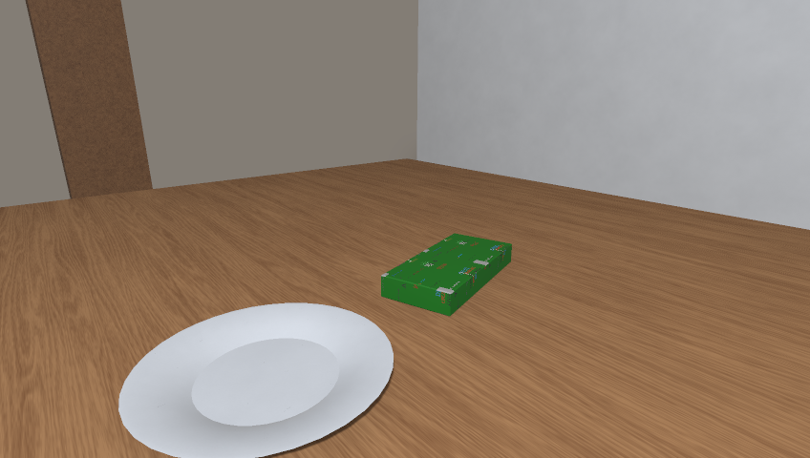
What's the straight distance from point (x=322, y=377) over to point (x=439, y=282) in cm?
Approx. 13 centimeters
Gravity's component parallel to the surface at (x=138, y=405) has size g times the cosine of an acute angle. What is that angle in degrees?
Approx. 77°
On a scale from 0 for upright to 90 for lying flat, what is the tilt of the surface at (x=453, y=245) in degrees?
Approx. 90°
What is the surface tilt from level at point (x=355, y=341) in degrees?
Approx. 14°
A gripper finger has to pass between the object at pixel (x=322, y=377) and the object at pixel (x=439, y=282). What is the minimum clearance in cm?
Approx. 6 centimeters
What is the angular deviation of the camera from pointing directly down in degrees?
Approx. 73°
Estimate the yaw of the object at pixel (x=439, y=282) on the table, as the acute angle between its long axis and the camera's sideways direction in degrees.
Approx. 58°
